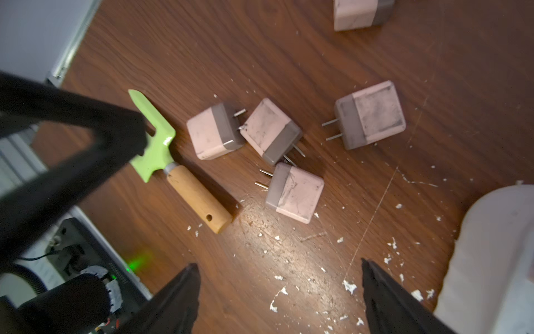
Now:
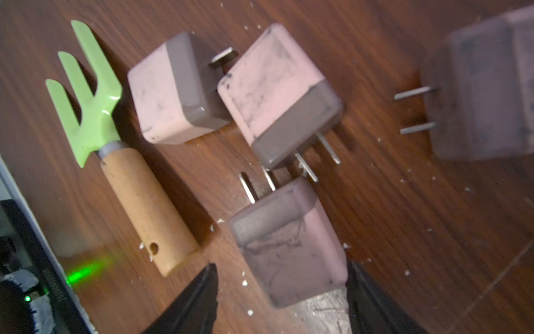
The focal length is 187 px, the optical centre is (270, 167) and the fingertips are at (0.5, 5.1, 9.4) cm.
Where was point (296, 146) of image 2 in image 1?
[284, 152]
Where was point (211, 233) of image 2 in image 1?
[237, 209]
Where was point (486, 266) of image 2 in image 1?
[375, 197]
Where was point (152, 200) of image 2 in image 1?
[203, 192]
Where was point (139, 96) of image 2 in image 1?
[195, 135]
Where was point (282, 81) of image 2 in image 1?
[272, 124]
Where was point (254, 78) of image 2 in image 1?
[259, 124]
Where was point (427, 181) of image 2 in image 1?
[345, 160]
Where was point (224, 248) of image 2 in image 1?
[246, 215]
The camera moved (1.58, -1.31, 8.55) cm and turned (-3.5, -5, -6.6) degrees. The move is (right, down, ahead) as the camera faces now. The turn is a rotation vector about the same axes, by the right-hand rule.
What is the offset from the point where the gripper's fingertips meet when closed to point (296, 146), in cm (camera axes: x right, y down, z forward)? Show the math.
In image 1: (284, 152)
Lens distortion: small
With the camera's turn undone = (284, 152) rotated by (3.5, 5, 6.6) degrees = (303, 143)
Parallax in x = 303 - 296 = 7 px, too small to triangulate
Estimated depth ≈ 7.6 cm
Right of the camera = (x - centre x) * depth / focal length = (296 - 270) * 7.6 / 187 = 1.1 cm
Down from the camera = (y - centre y) * depth / focal length = (146 - 167) * 7.6 / 187 = -0.9 cm
From the fingertips = (right, down, depth) - fingertips = (1.1, -0.9, 7.6) - (0.5, 5.1, 9.4) = (0.6, -6.0, -1.8) cm
Between the fingers? no
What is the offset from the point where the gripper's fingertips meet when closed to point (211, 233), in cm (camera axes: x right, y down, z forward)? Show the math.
In image 1: (237, 209)
Lens distortion: small
With the camera's turn undone = (237, 209) rotated by (3.5, 5, 6.6) degrees = (250, 194)
Parallax in x = 250 - 211 = 39 px
Pixels from centre = 250 - 270 = -20 px
Depth = (focal length * move right - pixels from centre * move ahead) / parallax = (187 * 1.58 - (-20) * 8.55) / 39 = (295.46 - (-171)) / 39 = 466.46 / 39 = 12.0 cm
Right of the camera ≈ -3.8 cm
Down from the camera ≈ 3.9 cm
From the fingertips = (right, down, depth) - fingertips = (-3.8, 3.9, 12.0) - (0.5, 5.1, 9.4) = (-4.3, -1.2, 2.6) cm
Between the fingers? no
